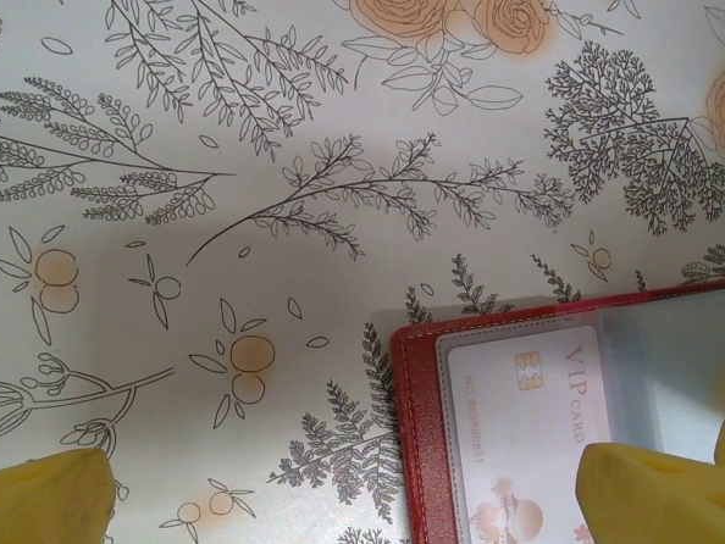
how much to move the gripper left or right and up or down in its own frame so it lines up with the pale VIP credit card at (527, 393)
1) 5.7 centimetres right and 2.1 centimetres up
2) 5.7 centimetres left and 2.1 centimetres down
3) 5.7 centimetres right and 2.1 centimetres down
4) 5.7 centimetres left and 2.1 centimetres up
3) 5.7 centimetres right and 2.1 centimetres down
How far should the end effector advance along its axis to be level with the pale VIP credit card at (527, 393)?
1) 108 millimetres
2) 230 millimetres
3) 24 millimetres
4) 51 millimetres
4) 51 millimetres
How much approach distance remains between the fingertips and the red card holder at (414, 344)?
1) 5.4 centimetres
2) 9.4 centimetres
1) 5.4 centimetres
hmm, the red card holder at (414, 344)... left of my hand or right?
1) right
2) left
1) right
